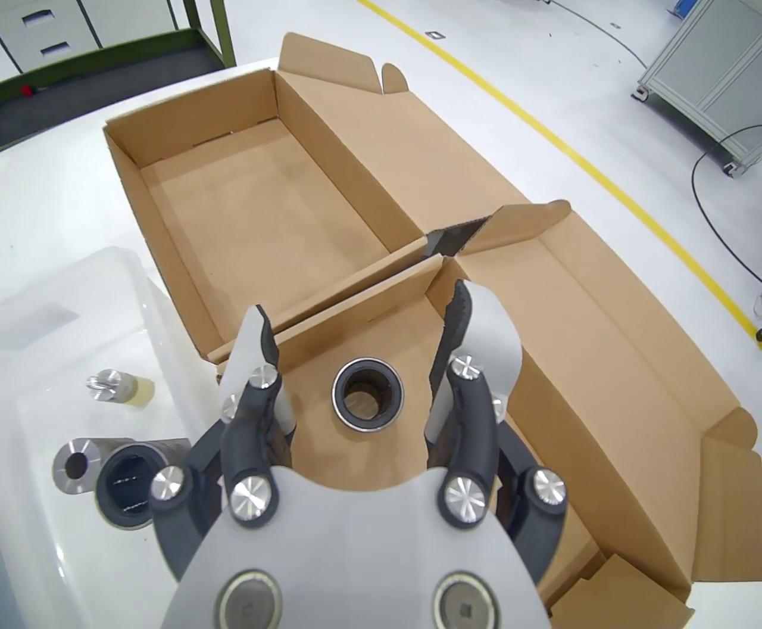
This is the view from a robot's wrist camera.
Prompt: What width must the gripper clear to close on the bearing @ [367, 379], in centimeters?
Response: 5.0

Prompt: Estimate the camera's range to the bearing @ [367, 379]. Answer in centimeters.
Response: 22.9

